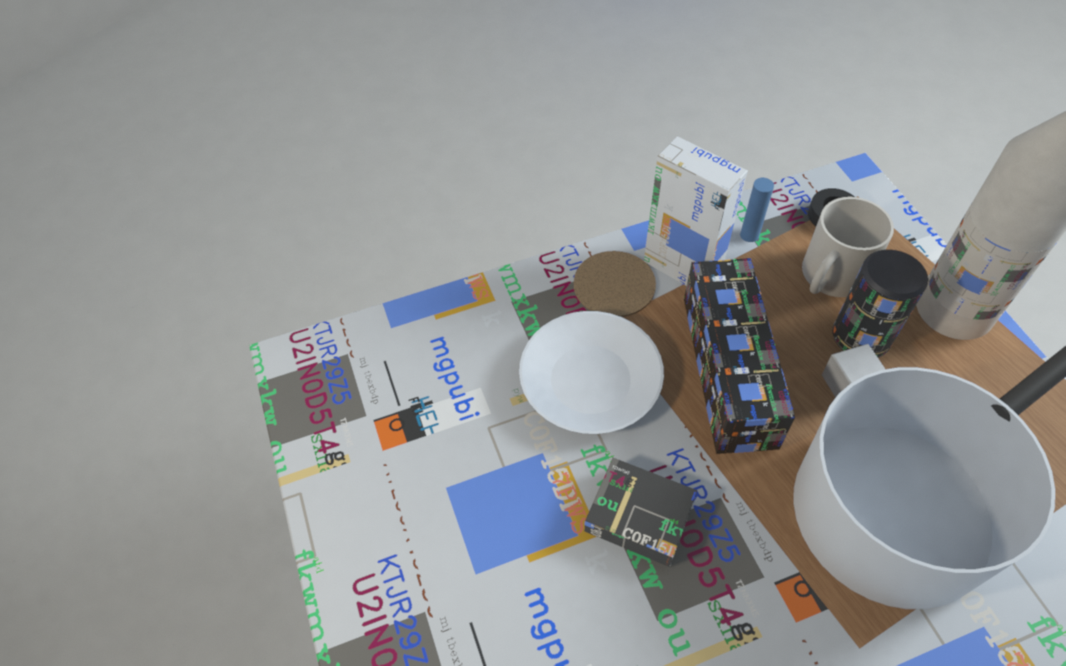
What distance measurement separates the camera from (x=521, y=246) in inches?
77.73

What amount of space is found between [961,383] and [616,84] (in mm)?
1706

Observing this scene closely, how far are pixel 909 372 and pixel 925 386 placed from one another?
0.030 metres

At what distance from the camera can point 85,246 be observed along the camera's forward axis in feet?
6.613

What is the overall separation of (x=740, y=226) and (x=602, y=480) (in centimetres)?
41.1

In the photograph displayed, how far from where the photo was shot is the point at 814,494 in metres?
0.761

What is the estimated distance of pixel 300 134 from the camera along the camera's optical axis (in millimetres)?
2222

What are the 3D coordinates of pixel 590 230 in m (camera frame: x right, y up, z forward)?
(0.141, 0.251, 1.996)

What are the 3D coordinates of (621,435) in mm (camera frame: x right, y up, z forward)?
(96, -111, 881)

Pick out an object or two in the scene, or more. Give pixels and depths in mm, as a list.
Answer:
- cylinder (756, 209): 981 mm
- mug (838, 256): 921 mm

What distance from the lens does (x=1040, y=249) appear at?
807mm

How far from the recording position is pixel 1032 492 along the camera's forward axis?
742 millimetres

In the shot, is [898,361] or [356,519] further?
[898,361]

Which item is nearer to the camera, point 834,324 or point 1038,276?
point 834,324

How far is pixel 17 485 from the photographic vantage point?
1654mm

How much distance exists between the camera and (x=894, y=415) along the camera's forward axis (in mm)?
850

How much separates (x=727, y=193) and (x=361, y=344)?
0.447 metres
